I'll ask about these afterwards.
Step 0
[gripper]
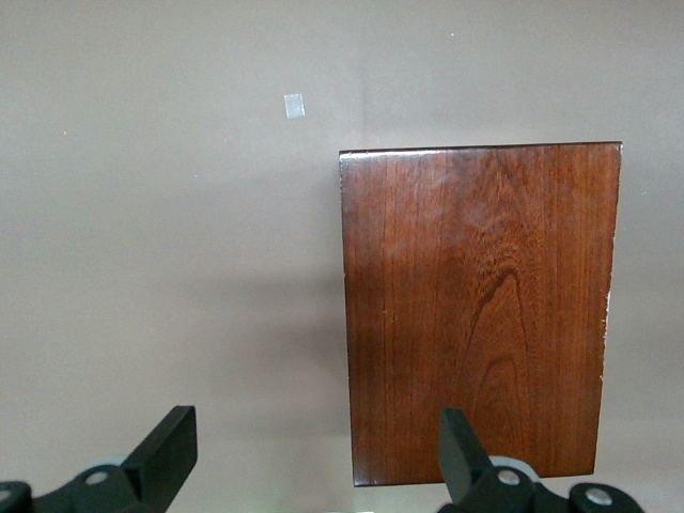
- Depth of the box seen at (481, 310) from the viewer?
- The box seen at (481, 310) sits about 39.6cm away.
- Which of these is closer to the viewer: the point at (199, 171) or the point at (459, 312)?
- The point at (459, 312), I think.
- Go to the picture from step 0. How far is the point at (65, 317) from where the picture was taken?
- Approximately 60.8cm.
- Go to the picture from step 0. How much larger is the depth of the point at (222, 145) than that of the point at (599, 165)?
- About 19.1cm further away.
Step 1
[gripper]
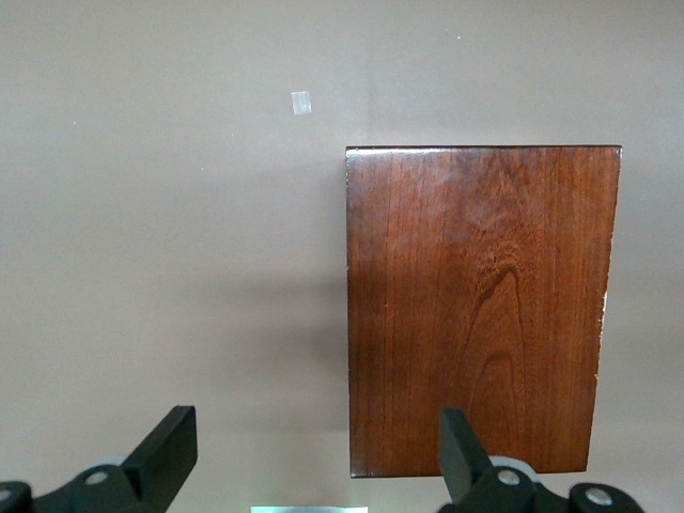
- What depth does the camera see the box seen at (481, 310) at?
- Looks like 40.5cm.
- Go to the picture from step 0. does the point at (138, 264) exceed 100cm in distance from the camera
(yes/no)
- No
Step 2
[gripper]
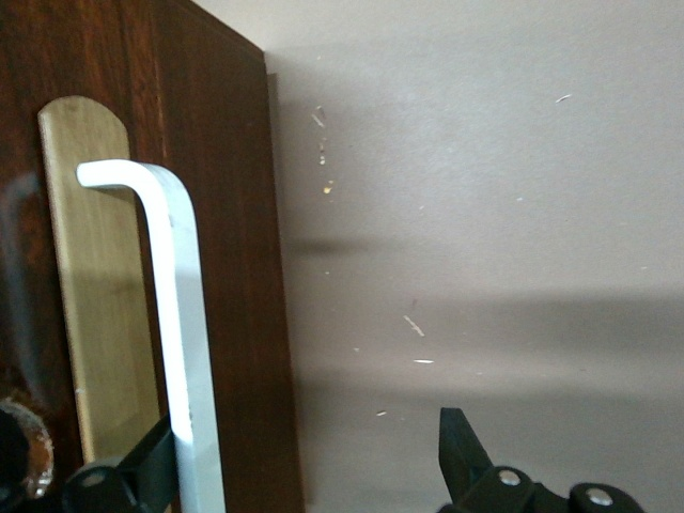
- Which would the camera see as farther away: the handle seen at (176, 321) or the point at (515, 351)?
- Farther: the point at (515, 351)
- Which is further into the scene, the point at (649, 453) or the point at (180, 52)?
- The point at (649, 453) is more distant.
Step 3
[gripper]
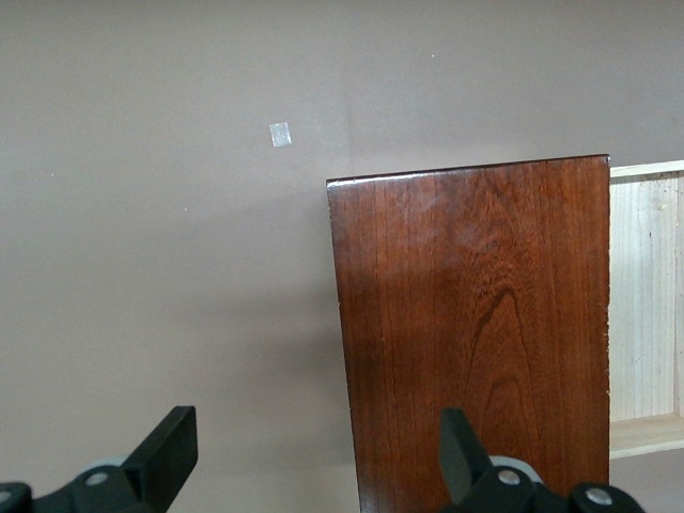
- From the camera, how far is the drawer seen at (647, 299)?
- That's 48.8cm.
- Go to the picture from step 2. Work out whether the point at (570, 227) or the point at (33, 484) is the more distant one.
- The more distant is the point at (570, 227).
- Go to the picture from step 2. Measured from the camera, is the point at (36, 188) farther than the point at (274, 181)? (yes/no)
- No
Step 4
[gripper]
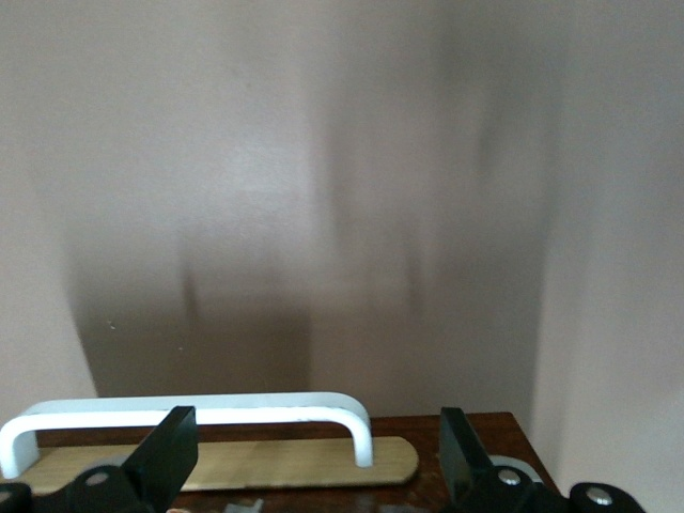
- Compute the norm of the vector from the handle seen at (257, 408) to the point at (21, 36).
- Close to 26.8cm.
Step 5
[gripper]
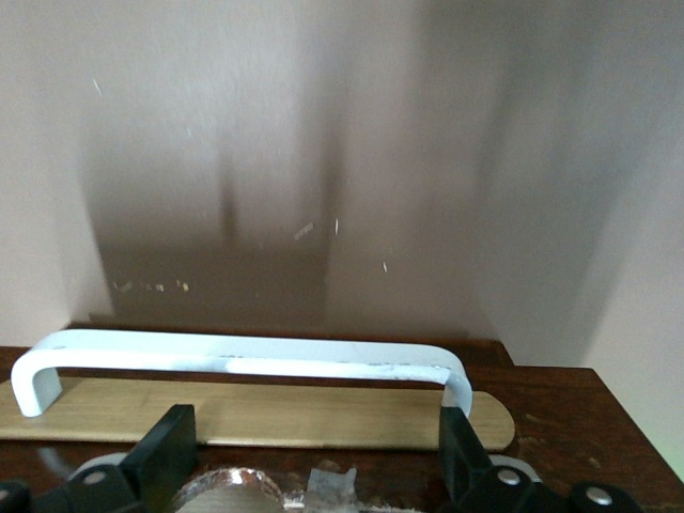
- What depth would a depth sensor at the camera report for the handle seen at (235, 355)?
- Maybe 17.0cm.
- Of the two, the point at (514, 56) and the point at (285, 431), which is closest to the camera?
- The point at (285, 431).
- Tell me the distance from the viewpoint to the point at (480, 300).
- The point at (480, 300) sits about 31.6cm away.
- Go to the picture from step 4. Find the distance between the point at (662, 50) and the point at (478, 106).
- About 11.3cm.
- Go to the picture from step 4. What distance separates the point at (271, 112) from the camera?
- That's 26.6cm.
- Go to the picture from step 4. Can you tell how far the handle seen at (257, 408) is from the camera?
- Its depth is about 18.4cm.
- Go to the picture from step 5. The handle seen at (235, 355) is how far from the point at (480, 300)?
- 20.8cm
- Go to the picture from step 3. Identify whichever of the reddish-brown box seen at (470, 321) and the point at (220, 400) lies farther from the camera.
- The point at (220, 400).
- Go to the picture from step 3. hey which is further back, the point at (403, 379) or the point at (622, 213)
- The point at (622, 213) is further.
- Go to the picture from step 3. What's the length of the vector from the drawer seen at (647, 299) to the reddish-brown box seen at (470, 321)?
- About 26.3cm apart.
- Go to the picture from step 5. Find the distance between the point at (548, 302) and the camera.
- That's 31.8cm.
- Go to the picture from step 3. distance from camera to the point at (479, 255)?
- It's roughly 37.7cm from the lens.
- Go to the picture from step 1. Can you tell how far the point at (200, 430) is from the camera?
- 65.4cm from the camera.
